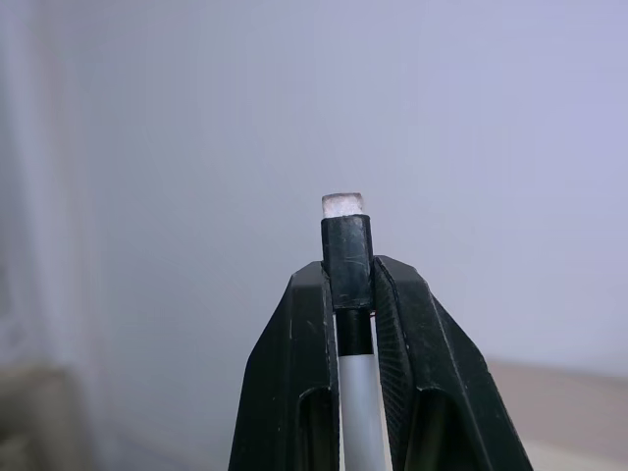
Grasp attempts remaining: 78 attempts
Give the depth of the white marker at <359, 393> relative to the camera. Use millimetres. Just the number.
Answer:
91
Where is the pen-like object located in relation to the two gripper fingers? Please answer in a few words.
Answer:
Between the two gripper fingers
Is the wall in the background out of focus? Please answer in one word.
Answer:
Yes
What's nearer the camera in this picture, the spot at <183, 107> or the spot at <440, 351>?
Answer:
spot at <440, 351>
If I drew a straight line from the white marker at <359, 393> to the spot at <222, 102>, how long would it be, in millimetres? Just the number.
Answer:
788
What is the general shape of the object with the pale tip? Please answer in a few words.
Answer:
Long and thin, like a stick
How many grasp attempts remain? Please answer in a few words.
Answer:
78 attempts
